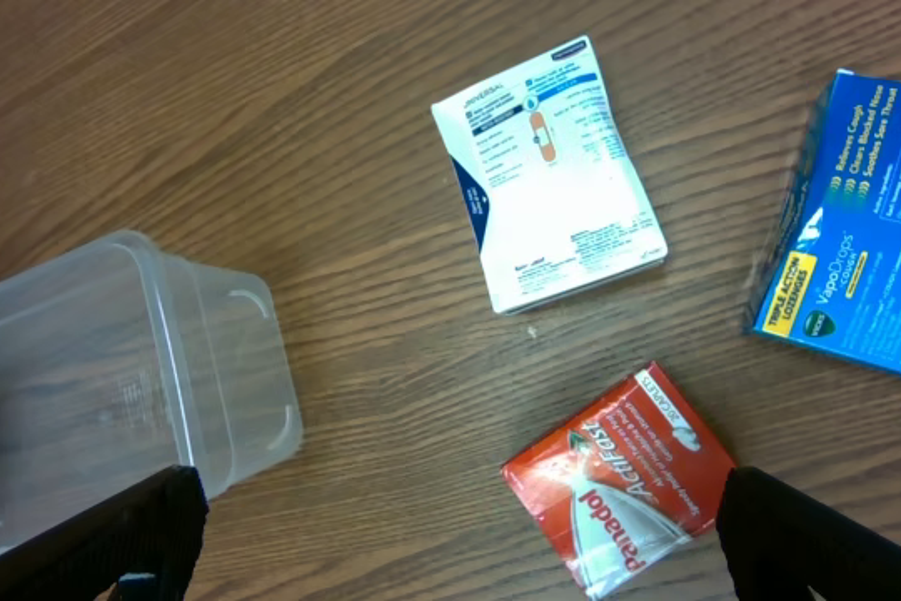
1. If the gripper's lateral error is its position minus the red packet at (x=616, y=483)'s, with rightward positive in the camera view, is that error positive or negative?
Negative
2. If the gripper pushed the red packet at (x=616, y=483) sideways away from itself, which way would the red packet at (x=616, y=483) slide, right or left, from the camera's view?
Right
